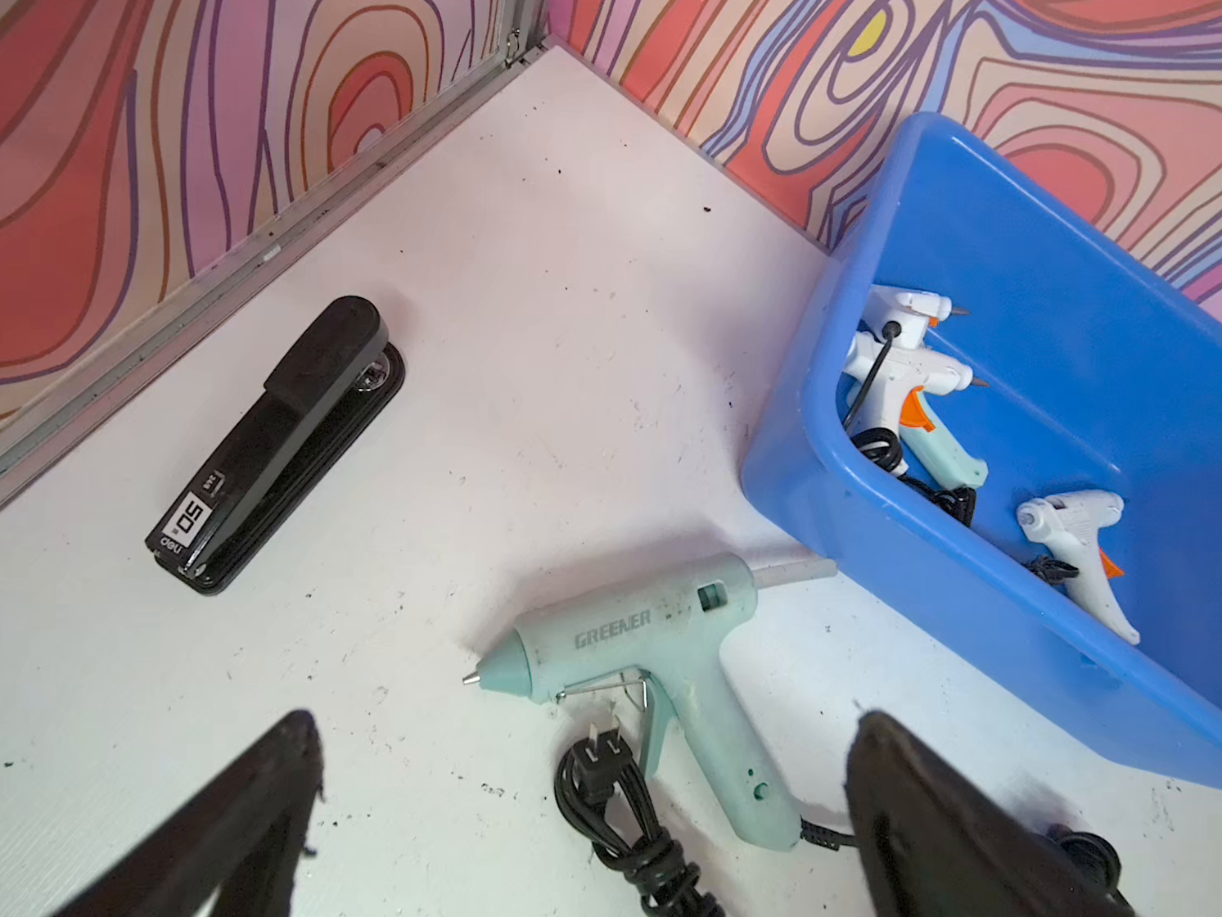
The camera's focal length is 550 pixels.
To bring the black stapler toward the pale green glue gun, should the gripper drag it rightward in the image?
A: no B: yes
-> B
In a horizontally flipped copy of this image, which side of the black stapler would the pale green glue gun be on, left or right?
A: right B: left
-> B
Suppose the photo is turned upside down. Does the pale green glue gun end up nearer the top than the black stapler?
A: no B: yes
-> B
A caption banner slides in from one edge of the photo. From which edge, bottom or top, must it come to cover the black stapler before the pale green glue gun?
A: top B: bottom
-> A
